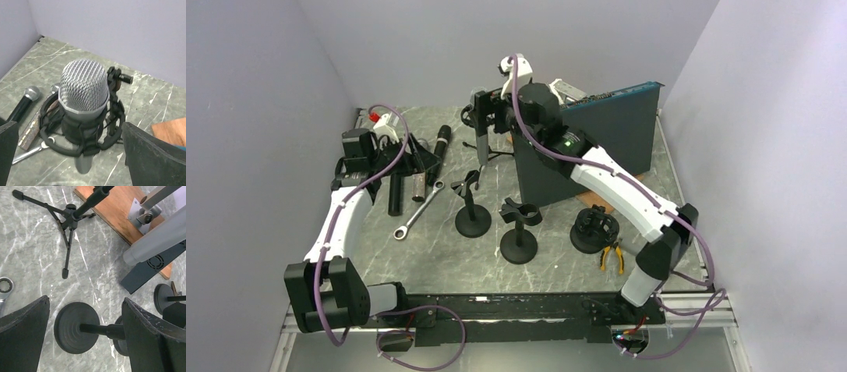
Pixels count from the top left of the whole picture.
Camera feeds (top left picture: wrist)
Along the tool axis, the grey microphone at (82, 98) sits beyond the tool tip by 2.3 cm.
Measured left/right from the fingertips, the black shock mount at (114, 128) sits 4.7 cm right.
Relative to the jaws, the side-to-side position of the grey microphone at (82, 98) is 1.1 cm right.
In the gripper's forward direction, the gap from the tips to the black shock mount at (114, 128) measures 2.6 cm.
